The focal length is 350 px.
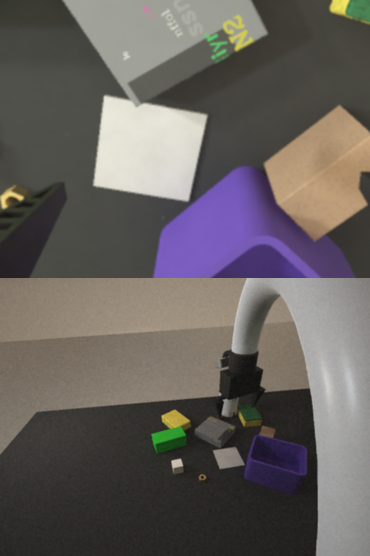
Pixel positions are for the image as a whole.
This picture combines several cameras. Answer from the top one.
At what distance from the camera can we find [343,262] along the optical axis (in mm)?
255

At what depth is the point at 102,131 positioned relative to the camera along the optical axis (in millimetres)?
242

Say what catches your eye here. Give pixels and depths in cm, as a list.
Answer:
- nut [13, 193]: 25.9 cm
- tile [148, 149]: 24.6 cm

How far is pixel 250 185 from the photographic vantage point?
0.750ft

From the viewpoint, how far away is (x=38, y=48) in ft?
0.73

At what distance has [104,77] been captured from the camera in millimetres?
228
